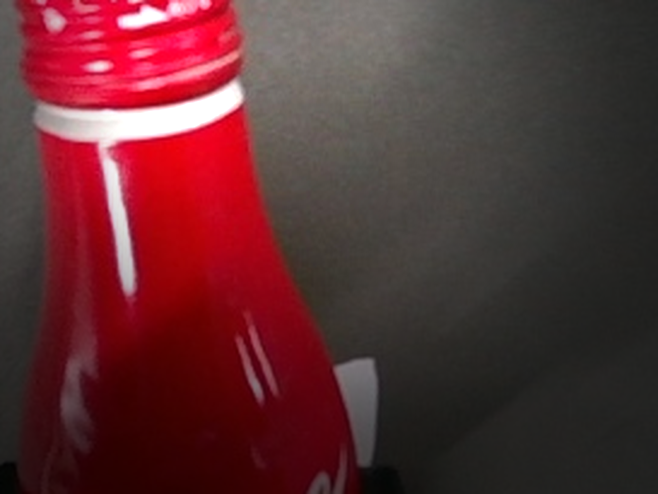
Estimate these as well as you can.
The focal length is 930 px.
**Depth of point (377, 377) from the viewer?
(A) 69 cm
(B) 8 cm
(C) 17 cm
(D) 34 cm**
(C)

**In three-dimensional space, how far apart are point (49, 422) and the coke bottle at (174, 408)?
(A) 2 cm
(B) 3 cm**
(A)

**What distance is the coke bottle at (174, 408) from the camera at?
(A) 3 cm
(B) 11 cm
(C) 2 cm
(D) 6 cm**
(B)

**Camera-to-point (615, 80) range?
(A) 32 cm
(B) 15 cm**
(B)

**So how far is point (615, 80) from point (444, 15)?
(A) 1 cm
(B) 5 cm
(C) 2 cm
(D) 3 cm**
(D)

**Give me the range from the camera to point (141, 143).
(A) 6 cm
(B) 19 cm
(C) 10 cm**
(C)

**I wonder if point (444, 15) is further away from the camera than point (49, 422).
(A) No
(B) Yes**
(B)

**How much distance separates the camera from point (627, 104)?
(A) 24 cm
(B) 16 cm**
(B)

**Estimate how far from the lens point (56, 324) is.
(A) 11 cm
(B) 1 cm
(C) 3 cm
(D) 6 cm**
(A)

